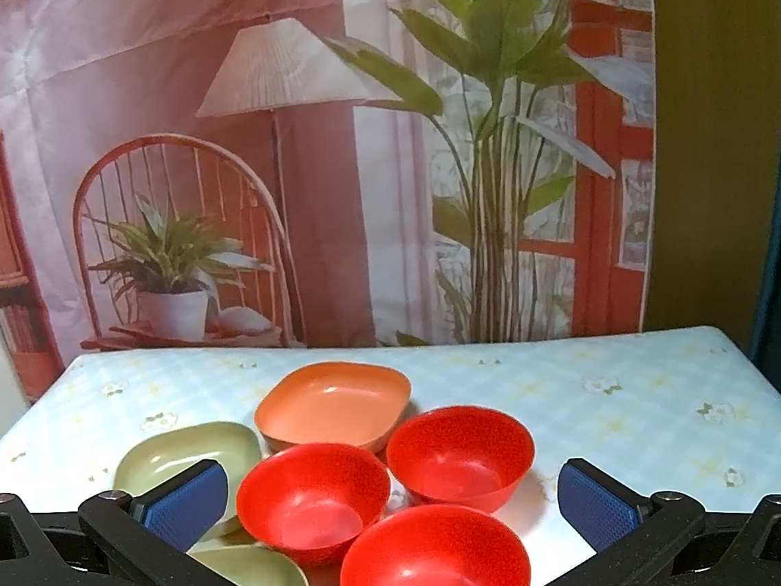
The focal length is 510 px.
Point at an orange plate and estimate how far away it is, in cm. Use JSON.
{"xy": [333, 403], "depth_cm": 54.1}
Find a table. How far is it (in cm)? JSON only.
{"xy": [654, 382], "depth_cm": 52.8}
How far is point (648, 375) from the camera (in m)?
0.543
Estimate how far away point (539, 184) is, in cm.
60.9
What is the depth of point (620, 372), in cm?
55.8
